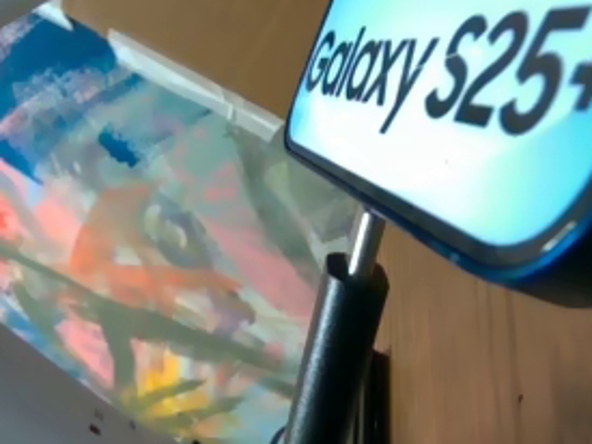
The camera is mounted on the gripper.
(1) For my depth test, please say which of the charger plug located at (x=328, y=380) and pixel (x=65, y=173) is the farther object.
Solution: Pixel (x=65, y=173).
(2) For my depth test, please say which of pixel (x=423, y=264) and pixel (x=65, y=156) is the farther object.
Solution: Pixel (x=65, y=156).
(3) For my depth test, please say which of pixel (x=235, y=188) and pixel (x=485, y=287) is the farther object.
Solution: Pixel (x=235, y=188).
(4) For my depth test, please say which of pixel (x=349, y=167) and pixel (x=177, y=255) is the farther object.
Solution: Pixel (x=177, y=255).
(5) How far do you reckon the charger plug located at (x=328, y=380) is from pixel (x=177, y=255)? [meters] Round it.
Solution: Around 1.01 metres.
